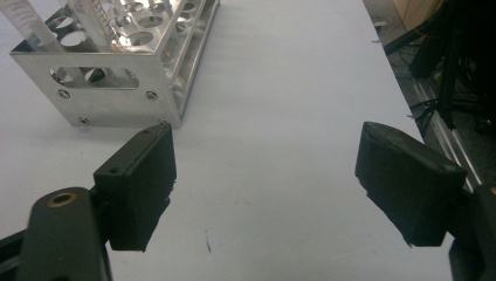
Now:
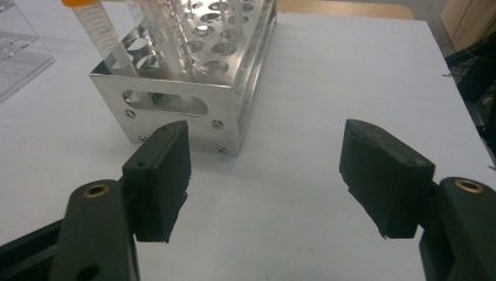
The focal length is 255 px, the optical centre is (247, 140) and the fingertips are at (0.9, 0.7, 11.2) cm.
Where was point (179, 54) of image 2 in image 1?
[103, 27]
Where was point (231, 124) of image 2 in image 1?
[164, 94]
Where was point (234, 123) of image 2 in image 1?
[167, 93]
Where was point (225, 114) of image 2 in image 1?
[155, 83]
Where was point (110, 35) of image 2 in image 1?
[27, 11]
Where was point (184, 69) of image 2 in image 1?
[107, 41]
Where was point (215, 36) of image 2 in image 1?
[143, 11]
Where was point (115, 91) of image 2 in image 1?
[41, 70]
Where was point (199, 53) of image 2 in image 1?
[126, 26]
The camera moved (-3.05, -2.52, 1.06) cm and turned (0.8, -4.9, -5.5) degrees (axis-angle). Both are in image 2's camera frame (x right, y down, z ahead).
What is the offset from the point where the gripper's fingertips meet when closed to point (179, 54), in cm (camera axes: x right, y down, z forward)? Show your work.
In image 1: (103, 27)
Lens distortion: small
Without the rotation = (103, 27) rotated by (-0.8, 4.9, 5.5) degrees = (142, 24)
Parallax in x = 142 − 179 = -37 px
Pixels from centre = 142 − 247 = -105 px
Depth = (focal length × move right − pixels from centre × move ahead) ÷ parallax = (255 × (-3.05) − (-105) × 1.06) ÷ (-37) = (-777.75 − (-111.3)) ÷ (-37) = -666.45 ÷ (-37) = 18.0 cm
Right of the camera = (x − centre x) × depth ÷ focal length = (179 − 247) × 18.0 ÷ 255 = -4.8 cm
Down from the camera = (y − centre y) × depth ÷ focal length = (54 − 140) × 18.0 ÷ 255 = -6.1 cm
Offset = (right, down, depth) − fingertips = (-4.8, -6.1, 18.0) − (0.9, 0.7, 11.2) = (-5.7, -6.8, 6.8) cm
Between the fingers? no
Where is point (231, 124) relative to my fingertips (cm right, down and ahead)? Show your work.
In image 1: (164, 94)
Lens distortion: small
Without the rotation = (164, 94) rotated by (-0.8, 4.9, 5.5) degrees = (192, 92)
Parallax in x = 192 − 231 = -39 px
Pixels from centre = 192 − 247 = -55 px
Depth = (focal length × move right − pixels from centre × move ahead) ÷ parallax = (255 × (-3.05) − (-55) × 1.06) ÷ (-39) = (-777.75 − (-58.3)) ÷ (-39) = -719.45 ÷ (-39) = 18.4 cm
Right of the camera = (x − centre x) × depth ÷ focal length = (231 − 247) × 18.4 ÷ 255 = -1.2 cm
Down from the camera = (y − centre y) × depth ÷ focal length = (124 − 140) × 18.4 ÷ 255 = -1.2 cm
Offset = (right, down, depth) − fingertips = (-1.2, -1.2, 18.4) − (0.9, 0.7, 11.2) = (-2.1, -1.9, 7.2) cm
Between the fingers? no
